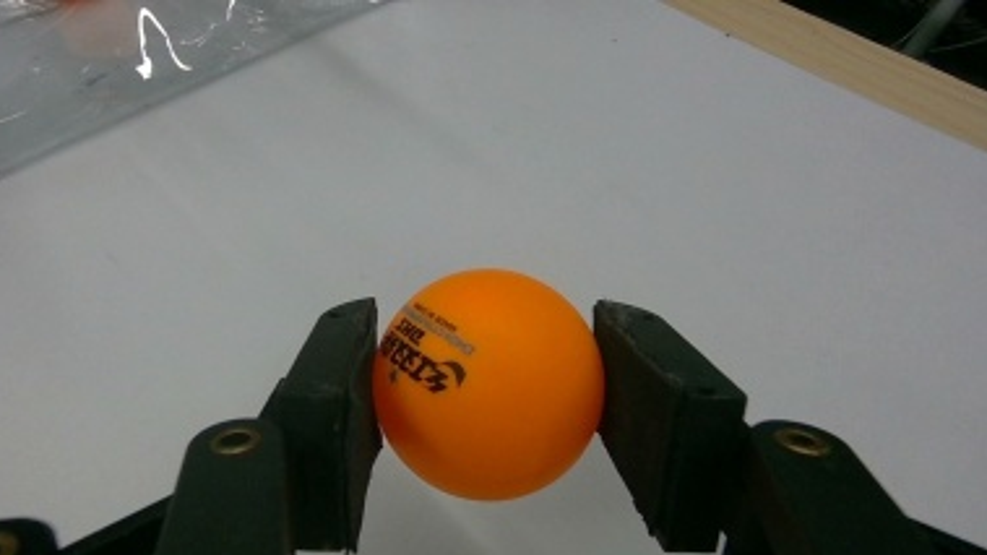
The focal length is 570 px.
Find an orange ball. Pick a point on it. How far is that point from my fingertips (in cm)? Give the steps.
Where the fingertips would meet: at (483, 355), depth ≈ 11.2 cm
Orange ball: at (488, 381), depth ≈ 8.2 cm
Forward = object depth − fingertip depth = 8.2 − 11.2 = -3.0 cm
Right of the fingertips ≈ -0.2 cm
Down from the fingertips ≈ 0.2 cm
Straight-line distance = √(forward² + right² + down²) = √((-3.0)² + (-0.2)² + 0.2²) = 3.0 cm
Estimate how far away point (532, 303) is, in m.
0.089
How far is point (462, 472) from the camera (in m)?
0.085
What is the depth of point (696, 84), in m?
0.262
